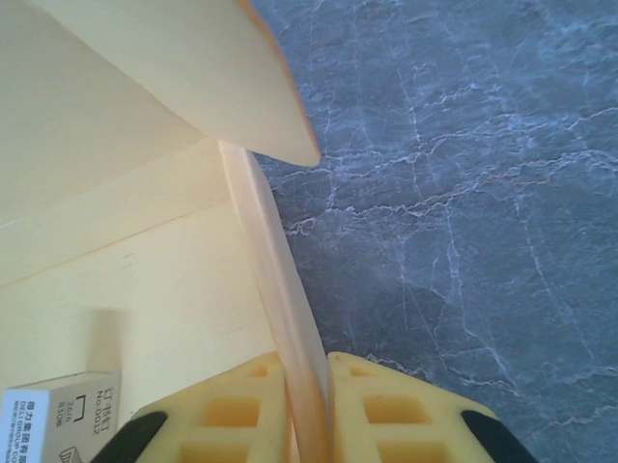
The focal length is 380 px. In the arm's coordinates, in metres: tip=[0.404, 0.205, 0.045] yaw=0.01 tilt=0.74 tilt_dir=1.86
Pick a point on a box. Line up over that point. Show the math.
Box: pixel (61, 420)
Going straight down, the gripper lands at: (314, 370)
Offset right in the image ≈ -0.071 m
Offset up in the image ≈ -0.015 m
Image right, in the arm's axes = (cos(yaw), sin(yaw)) = (cos(0.01), sin(0.01)) = (1.000, 0.010)
Image up, in the arm's axes = (-sin(yaw), cos(yaw)) = (-0.010, 1.000)
Move = offset right × image right + offset up × image up = -0.071 × (1.000, 0.010) + (-0.015) × (-0.010, 1.000) = (-0.071, -0.016) m
Goal = tip + move = (0.404, 0.205) + (-0.071, -0.016) = (0.333, 0.189) m
Distance to move = √((-0.071)² + (-0.016)²) = 0.073 m
Lined up before moving (within 0.02 m)? 0.073 ≥ 0.02, so no
